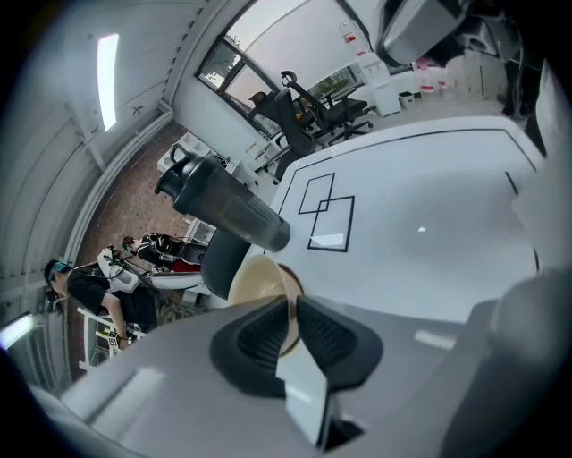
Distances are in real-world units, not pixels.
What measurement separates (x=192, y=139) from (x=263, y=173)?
5.771 ft

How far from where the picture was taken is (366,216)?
0.177m

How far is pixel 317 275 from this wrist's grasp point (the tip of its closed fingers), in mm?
83

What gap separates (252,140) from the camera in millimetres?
2442

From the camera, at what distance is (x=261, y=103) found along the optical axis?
1532mm

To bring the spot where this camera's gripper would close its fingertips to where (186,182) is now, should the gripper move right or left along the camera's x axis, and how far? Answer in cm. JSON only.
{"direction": "left", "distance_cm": 12.6}

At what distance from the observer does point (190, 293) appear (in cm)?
210.7

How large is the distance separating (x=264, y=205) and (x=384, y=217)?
0.182 metres

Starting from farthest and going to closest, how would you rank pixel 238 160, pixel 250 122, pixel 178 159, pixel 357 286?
pixel 238 160 → pixel 250 122 → pixel 178 159 → pixel 357 286

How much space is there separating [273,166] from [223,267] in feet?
8.956

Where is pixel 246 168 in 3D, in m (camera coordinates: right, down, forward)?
(-1.020, -1.379, 2.907)

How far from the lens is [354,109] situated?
107.0 cm

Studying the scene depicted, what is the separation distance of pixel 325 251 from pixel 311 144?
1290mm

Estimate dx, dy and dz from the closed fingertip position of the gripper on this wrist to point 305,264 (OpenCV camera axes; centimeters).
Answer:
(1.6, 0.4, 9.8)

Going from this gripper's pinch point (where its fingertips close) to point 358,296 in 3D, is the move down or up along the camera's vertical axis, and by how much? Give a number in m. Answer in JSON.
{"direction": "down", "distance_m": 0.027}

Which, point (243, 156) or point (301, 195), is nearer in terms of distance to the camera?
point (301, 195)

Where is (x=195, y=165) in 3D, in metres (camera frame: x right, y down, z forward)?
(-0.115, -0.075, 0.135)

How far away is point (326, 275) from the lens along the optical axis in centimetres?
17.7

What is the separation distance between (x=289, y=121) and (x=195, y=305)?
3.086 metres

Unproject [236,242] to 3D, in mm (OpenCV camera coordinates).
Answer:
(-257, 72, 617)

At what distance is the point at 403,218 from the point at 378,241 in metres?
0.045

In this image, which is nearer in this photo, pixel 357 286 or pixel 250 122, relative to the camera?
pixel 357 286

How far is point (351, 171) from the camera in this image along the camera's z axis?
234mm

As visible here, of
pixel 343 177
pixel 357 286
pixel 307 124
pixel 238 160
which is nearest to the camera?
pixel 357 286

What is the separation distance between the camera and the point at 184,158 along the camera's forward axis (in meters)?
0.140

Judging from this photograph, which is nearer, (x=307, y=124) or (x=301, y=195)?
(x=301, y=195)

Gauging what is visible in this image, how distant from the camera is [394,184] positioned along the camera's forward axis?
0.545ft
